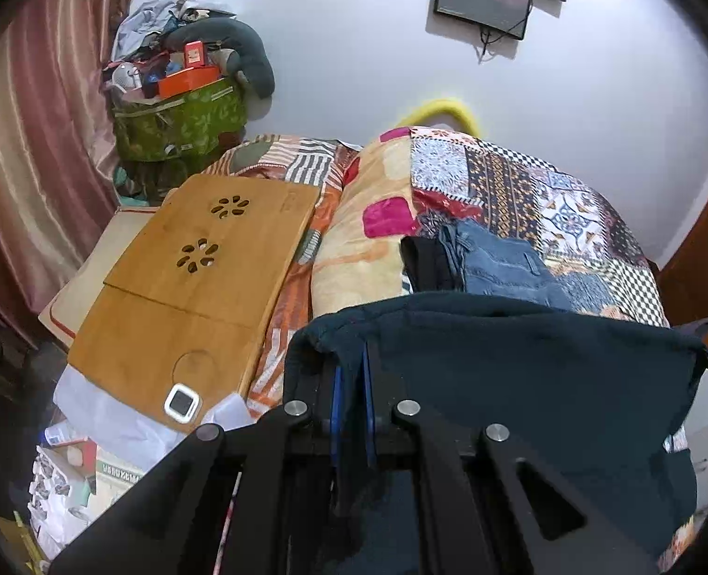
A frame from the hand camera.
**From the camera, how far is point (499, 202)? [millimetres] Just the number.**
527

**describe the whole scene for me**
a black two-jawed gripper is holding up a dark piece of clothing over a bed with a colorful patchwork-style cover. folded denim and a wooden board-like piece with cutouts lie on the bed, and a pile of assorted things sits in the corner by a striped curtain. the wall behind is plain and pale.

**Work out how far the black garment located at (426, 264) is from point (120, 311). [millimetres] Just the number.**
488

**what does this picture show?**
a gripper grabbing a dark garment above a messy bed in a cluttered bedroom.

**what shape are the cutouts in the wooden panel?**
flower shapes

